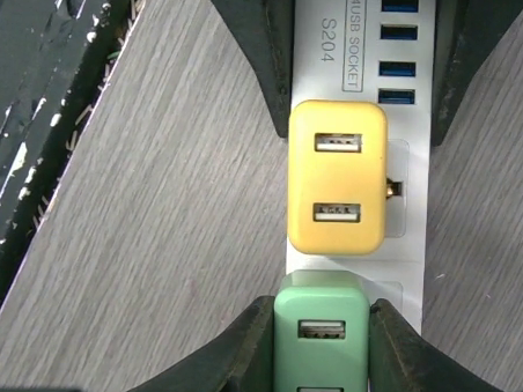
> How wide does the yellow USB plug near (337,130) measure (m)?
About 0.025 meters.
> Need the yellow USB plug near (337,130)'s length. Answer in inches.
Probably 1.5 inches.
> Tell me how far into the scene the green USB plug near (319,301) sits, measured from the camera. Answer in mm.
The green USB plug near (319,301) sits about 129 millimeters away.
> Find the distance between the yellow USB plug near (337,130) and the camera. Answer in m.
It's 0.127 meters away.
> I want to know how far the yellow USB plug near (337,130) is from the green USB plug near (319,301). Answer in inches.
The distance is about 1.7 inches.
